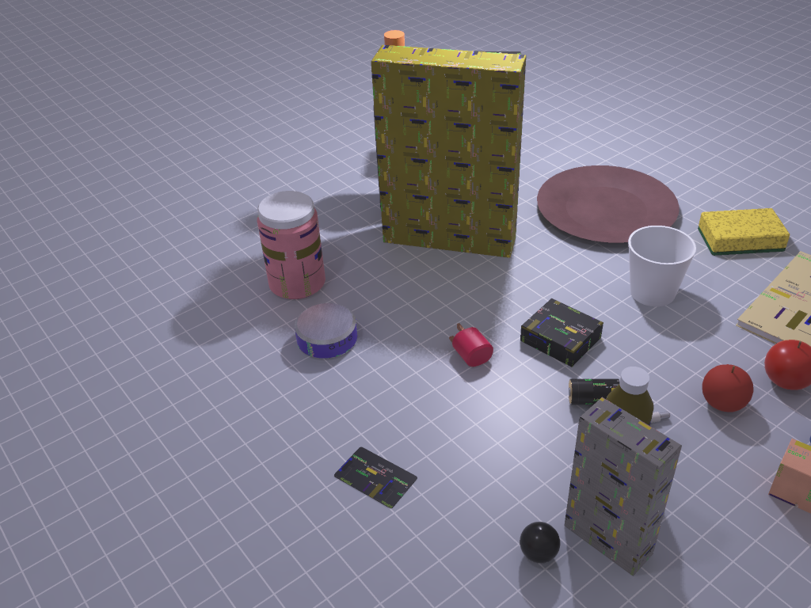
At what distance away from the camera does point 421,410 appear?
1076 mm

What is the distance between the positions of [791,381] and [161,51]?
1552 millimetres

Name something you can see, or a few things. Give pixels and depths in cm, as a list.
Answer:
- box (619, 484): 82.5 cm
- charger (472, 346): 111.3 cm

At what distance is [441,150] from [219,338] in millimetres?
417

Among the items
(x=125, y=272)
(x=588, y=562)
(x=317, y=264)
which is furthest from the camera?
(x=125, y=272)

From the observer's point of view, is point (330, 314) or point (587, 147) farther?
point (587, 147)

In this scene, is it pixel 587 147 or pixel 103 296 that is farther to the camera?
pixel 587 147

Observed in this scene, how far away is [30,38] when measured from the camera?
2.057m

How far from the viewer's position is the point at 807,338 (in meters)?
1.132

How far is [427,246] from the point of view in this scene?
52.70 inches

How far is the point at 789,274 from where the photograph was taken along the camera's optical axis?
1.237 m

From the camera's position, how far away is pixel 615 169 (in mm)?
1468

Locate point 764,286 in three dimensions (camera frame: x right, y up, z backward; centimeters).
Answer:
(52.7, 2.5, -123.6)

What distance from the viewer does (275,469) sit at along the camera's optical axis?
1012 mm

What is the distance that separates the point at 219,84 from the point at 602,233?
0.935 meters

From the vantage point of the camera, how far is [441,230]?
131.1 centimetres

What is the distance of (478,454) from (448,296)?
0.300 m

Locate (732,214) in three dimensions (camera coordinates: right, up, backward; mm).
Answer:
(512, 140, -1321)
